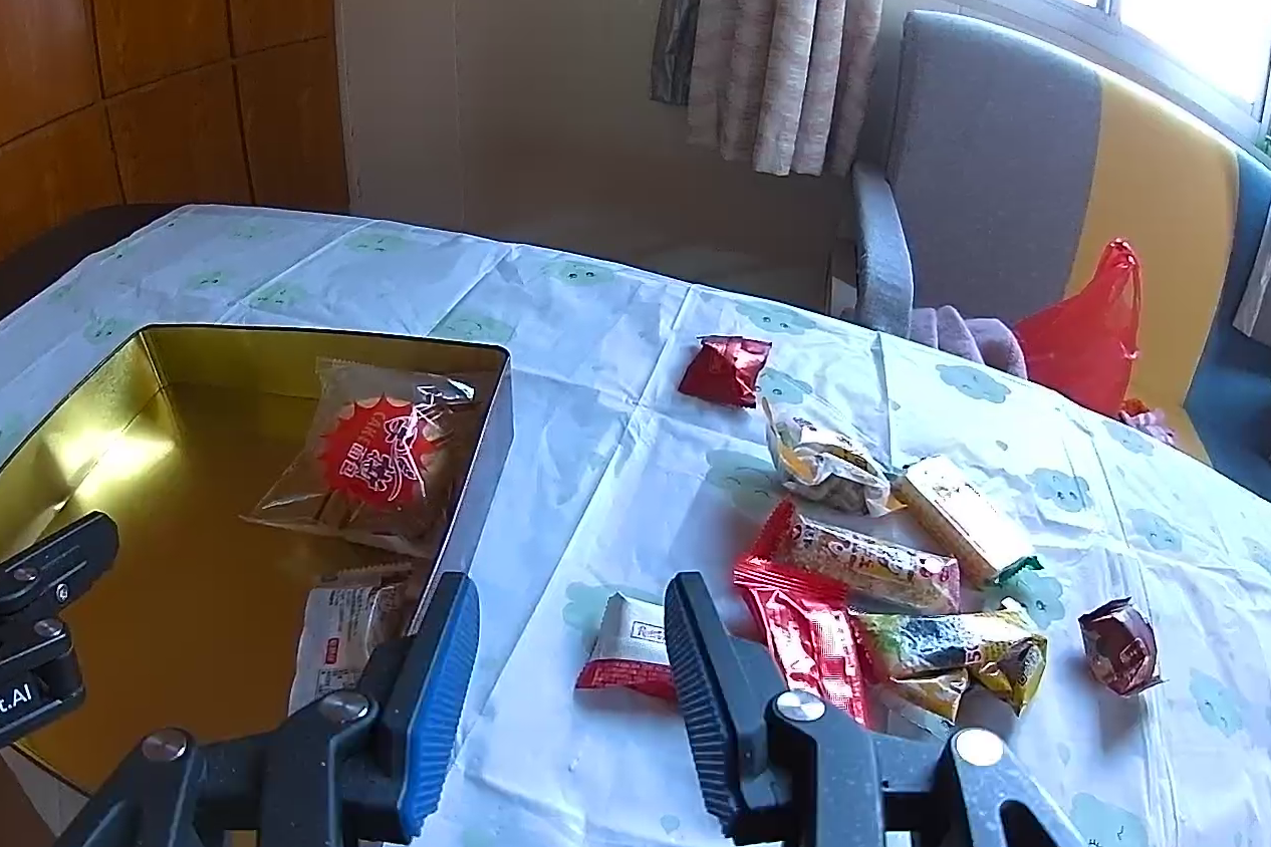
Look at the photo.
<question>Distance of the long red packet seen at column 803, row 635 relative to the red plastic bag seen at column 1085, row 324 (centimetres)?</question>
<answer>65.8</answer>
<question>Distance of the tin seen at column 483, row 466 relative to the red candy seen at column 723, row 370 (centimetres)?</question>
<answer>18.9</answer>
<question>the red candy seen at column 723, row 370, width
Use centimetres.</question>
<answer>4.6</answer>
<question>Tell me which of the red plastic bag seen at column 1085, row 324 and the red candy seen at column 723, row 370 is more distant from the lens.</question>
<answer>red plastic bag</answer>
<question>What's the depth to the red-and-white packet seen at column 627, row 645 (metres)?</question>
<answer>0.240</answer>
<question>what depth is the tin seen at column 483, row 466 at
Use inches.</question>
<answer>10.8</answer>
